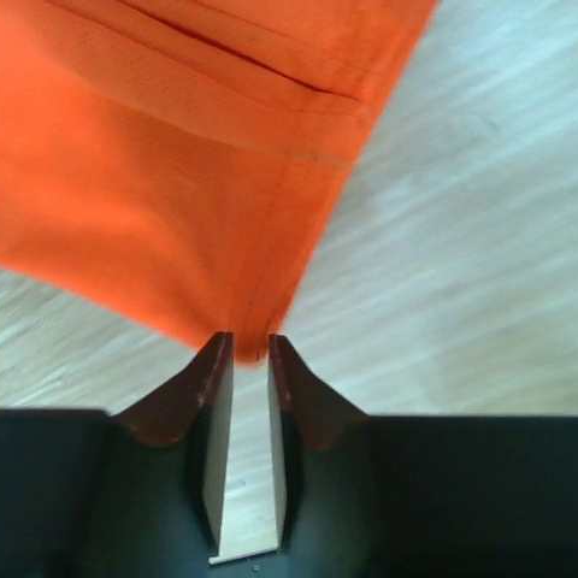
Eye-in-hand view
Looking at the image, how far left or right of the fingertips is the orange t-shirt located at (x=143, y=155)? A rough figure will do. 34 mm to the left
How much farther forward along the gripper's axis is the orange t-shirt than the fingertips? A rough figure will do. 48 mm
